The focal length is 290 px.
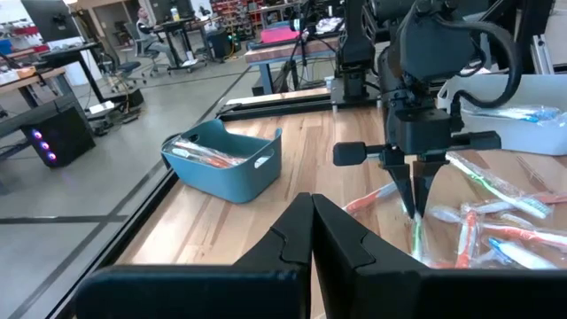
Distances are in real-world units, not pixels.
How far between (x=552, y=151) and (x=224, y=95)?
3986 mm

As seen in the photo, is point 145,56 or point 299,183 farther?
point 145,56

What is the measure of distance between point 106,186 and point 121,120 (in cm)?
182.3

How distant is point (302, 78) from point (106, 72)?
139.58 inches

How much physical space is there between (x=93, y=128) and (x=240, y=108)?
3.568 meters

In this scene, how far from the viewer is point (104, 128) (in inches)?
143.43

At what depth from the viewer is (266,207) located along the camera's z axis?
1.466 ft

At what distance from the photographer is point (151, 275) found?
0.034 m

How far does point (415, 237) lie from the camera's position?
34.3 centimetres

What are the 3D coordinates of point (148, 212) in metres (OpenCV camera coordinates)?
(-0.231, 0.085, 0.482)

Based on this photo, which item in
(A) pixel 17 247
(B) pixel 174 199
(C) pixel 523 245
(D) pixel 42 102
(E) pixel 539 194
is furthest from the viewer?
(D) pixel 42 102

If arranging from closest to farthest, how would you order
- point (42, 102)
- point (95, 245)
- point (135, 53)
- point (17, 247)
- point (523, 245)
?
point (523, 245), point (95, 245), point (17, 247), point (42, 102), point (135, 53)

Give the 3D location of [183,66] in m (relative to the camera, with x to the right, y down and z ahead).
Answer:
(-1.934, -1.825, 5.445)

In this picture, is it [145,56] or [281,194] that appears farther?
[145,56]

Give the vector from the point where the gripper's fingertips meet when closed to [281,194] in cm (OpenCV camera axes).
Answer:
(-1.7, 3.4, 36.0)

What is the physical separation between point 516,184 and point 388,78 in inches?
9.38

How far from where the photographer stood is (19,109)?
11.273 feet

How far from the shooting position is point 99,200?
7.392ft

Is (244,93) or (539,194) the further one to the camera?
(244,93)

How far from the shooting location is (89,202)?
2.269 m

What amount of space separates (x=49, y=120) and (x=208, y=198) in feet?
10.813

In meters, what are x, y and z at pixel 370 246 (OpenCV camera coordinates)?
(0.020, 0.020, 0.066)

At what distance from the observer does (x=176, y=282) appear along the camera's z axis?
0.034 m

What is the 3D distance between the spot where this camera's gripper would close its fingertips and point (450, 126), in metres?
0.231

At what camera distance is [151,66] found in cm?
564.8

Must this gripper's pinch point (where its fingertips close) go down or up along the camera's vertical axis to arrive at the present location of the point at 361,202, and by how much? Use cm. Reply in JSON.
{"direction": "down", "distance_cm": 4.0}

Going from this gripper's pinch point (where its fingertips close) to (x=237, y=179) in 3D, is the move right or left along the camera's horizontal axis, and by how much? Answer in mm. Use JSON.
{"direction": "left", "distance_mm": 82}
